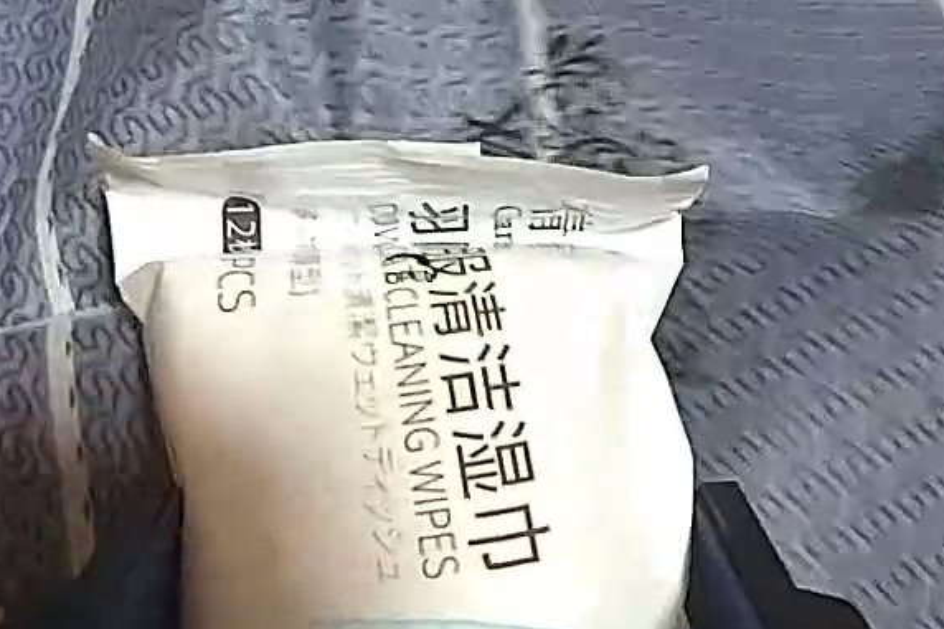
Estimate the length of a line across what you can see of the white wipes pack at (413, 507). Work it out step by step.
Actual size: about 5.8 cm
Edges: (180, 517), (694, 497)
Size in pixels = sqrt((694 - 180)^2 + (517 - 497)^2) = 514 px
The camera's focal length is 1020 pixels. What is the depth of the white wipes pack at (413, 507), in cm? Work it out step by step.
Distance from the camera = focal length * actual size / size in pixels = 1020 * 5.8 / 514 = 11.5 cm
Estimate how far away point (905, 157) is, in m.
0.158
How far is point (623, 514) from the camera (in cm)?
10.8
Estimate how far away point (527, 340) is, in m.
0.118
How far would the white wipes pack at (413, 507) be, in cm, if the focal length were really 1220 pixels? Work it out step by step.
Distance from the camera = focal length * actual size / size in pixels = 1220 * 5.8 / 514 = 13.8 cm
